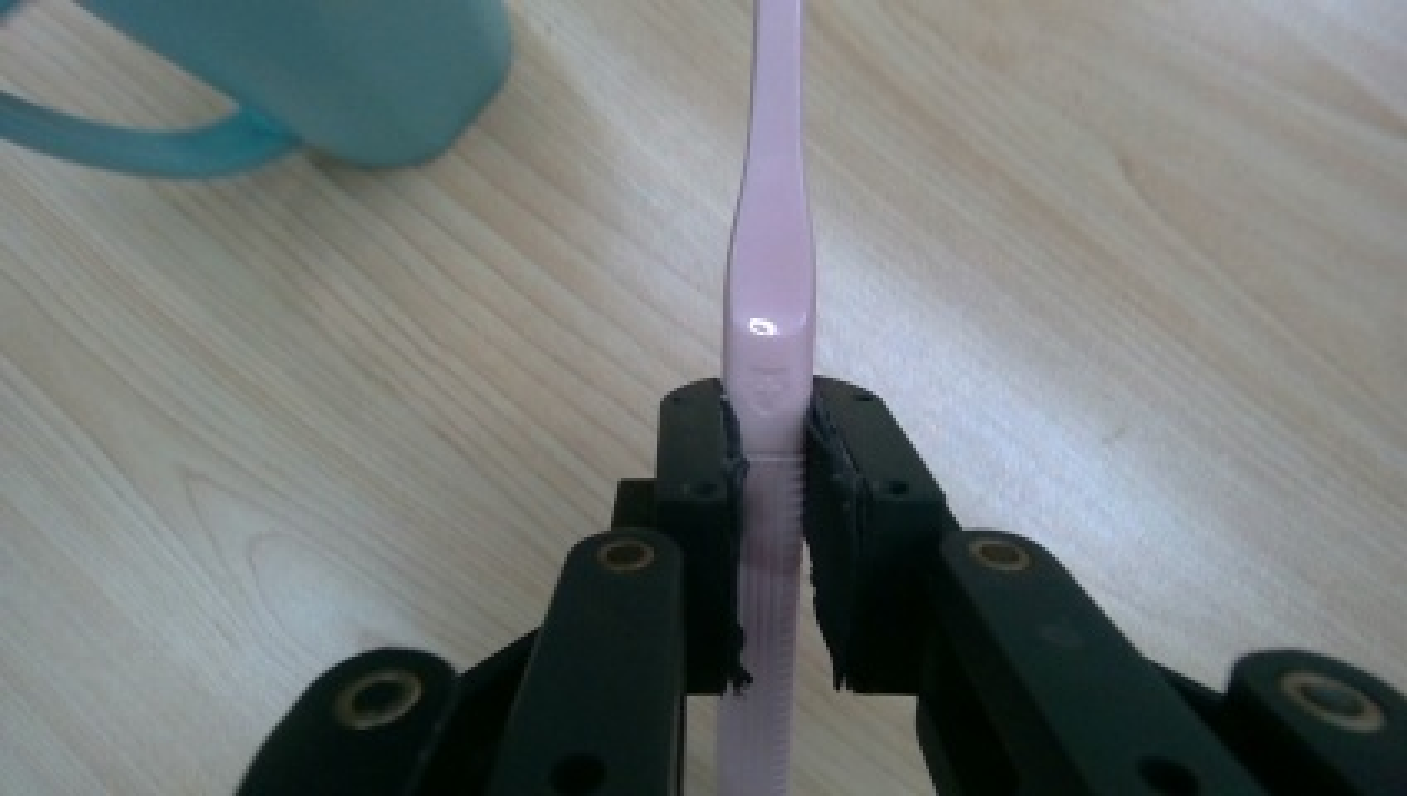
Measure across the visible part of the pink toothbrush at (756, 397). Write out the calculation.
True size ≈ 1.1 cm
Endpoints: (726, 397), (809, 398)
Size in the image = sqrt((809 - 726)^2 + (398 - 397)^2) = 83 px
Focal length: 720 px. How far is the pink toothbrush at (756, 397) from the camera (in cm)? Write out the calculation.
Depth = focal length * true size / size in the image = 720 * 1.1 / 83 = 9.5 cm
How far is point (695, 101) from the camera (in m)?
0.209
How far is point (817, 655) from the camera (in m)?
0.188
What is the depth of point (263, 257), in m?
0.213
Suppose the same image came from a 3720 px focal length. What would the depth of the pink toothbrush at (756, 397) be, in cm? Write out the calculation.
Depth = focal length * true size / size in the image = 3720 * 1.1 / 83 = 49.3 cm
